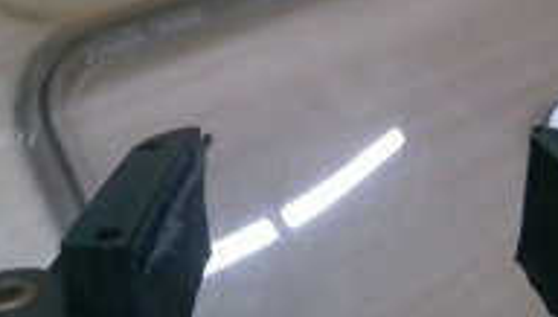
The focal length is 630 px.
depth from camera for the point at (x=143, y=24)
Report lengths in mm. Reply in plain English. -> 186 millimetres or so.
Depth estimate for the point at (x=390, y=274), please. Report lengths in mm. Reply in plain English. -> The depth is 166 millimetres.
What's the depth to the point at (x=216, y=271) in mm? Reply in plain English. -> It's roughly 160 millimetres from the lens.
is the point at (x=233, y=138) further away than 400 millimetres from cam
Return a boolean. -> false
